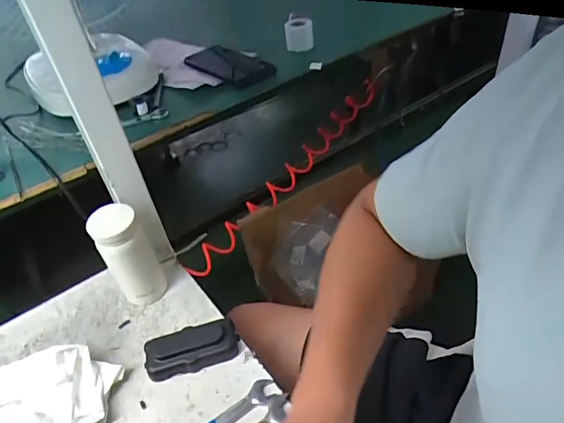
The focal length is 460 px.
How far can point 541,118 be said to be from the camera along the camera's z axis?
0.857ft

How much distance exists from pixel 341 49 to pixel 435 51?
0.474 meters

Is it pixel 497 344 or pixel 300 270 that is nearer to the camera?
pixel 497 344

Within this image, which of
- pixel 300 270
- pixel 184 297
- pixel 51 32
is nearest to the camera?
pixel 51 32

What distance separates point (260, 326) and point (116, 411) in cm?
24.5

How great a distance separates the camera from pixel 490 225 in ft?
0.990

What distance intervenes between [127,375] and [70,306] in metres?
0.141

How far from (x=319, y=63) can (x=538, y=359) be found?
24.82 inches

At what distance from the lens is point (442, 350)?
603 millimetres

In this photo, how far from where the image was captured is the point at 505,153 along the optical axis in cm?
28.3

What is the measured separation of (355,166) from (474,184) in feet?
3.599

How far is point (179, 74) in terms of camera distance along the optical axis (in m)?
0.778

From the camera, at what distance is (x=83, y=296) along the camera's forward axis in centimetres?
62.4

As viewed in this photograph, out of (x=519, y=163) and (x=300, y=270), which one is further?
(x=300, y=270)

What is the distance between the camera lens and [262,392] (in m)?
0.497

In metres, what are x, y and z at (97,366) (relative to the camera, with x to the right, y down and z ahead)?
(-0.211, 0.177, 0.523)

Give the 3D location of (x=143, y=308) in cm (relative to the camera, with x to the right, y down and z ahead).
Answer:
(-18.0, 12.6, 59.5)

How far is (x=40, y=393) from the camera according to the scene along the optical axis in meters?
0.482

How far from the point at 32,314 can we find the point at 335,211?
2.962ft

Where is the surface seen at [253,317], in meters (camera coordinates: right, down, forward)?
(-0.044, 0.164, 0.707)

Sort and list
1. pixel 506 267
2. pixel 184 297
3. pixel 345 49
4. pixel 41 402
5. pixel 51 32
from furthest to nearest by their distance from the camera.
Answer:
pixel 345 49 > pixel 184 297 > pixel 41 402 > pixel 51 32 > pixel 506 267

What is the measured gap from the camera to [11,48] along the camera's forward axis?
717 millimetres

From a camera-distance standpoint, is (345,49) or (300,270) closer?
(345,49)
